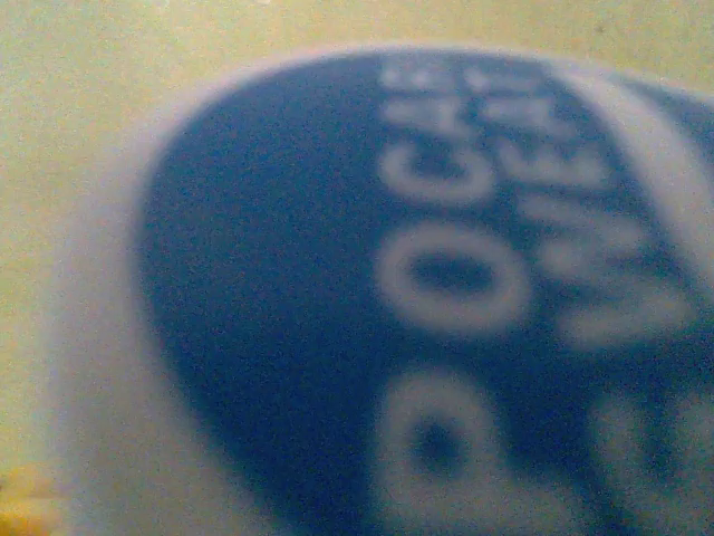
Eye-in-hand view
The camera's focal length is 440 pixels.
[request] i need the depth for pixel 378,18
Answer in mm.
[reply] 290
